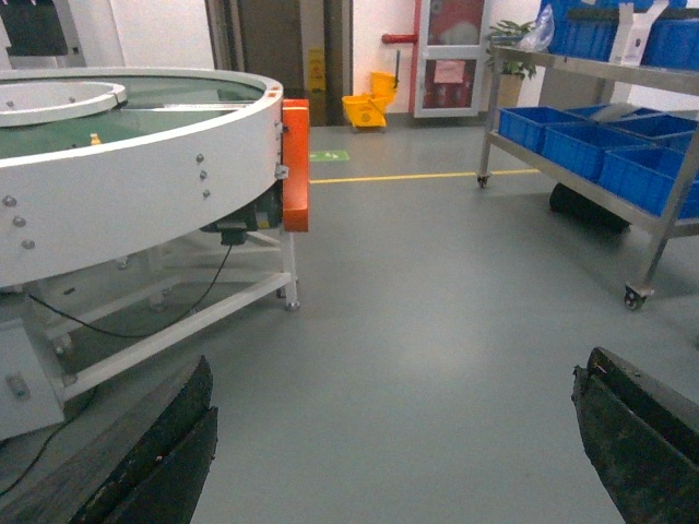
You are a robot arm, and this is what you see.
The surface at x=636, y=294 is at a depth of 6.0 ft.
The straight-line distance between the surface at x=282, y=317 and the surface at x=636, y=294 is 4.8 ft.
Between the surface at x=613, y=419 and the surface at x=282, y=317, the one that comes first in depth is the surface at x=613, y=419.
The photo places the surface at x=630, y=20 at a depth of 6.1 ft.
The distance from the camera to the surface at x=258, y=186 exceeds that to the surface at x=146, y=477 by 4.0 ft.
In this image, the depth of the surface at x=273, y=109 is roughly 4.4 ft.
